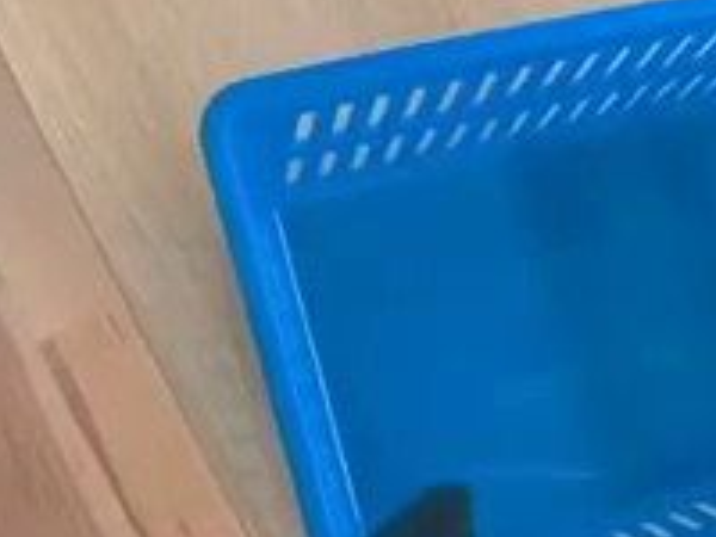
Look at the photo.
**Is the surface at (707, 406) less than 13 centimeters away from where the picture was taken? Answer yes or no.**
no

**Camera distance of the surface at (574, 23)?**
20.9 centimeters

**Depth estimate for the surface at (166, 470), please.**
38.8 centimeters

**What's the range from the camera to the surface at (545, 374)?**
25.9 centimeters

